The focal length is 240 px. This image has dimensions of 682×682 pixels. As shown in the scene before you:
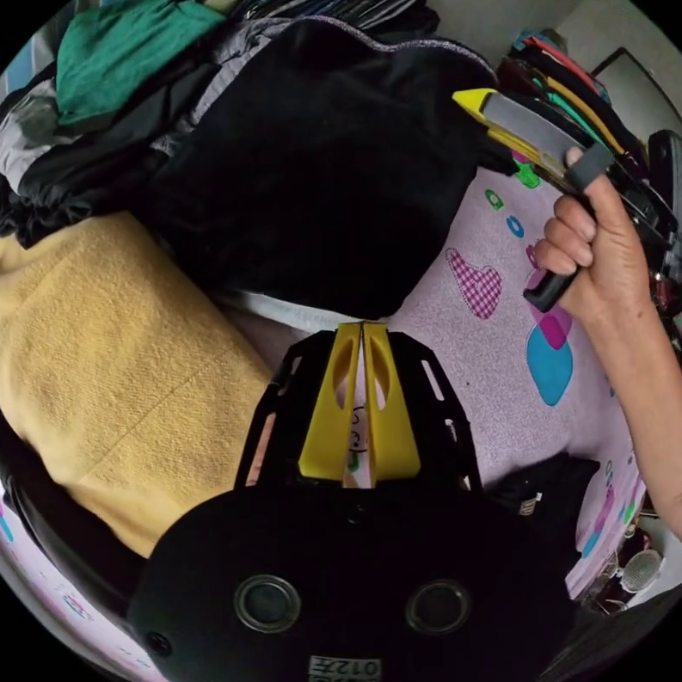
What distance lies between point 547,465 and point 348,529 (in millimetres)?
526

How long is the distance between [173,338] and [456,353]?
0.340m

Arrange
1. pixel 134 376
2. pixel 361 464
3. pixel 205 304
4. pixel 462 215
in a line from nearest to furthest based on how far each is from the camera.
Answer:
pixel 134 376
pixel 205 304
pixel 361 464
pixel 462 215

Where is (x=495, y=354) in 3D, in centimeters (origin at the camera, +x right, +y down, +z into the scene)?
(24.3, 2.4, 33.5)

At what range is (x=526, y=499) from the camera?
11.79 inches

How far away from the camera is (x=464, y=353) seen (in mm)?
325

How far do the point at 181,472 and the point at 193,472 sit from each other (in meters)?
0.012

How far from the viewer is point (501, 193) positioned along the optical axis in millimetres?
394

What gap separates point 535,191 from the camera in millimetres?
425

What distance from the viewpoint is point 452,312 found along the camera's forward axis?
33.0 centimetres

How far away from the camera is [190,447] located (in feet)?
0.579

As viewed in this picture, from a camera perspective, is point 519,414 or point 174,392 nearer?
point 174,392

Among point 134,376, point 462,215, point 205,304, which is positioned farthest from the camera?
point 462,215

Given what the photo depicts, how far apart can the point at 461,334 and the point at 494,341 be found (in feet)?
0.220

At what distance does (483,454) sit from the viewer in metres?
0.313

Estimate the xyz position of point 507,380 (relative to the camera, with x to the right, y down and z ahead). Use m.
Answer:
(0.269, 0.067, 0.335)

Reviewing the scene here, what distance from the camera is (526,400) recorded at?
0.338 m

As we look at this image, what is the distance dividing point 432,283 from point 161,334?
0.335m

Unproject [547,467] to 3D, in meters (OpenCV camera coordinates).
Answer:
(0.394, 0.252, 0.325)

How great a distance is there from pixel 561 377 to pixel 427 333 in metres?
0.339

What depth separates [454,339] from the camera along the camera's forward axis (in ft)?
1.066

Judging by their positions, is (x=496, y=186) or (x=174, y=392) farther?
(x=496, y=186)

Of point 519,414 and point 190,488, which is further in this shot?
point 519,414
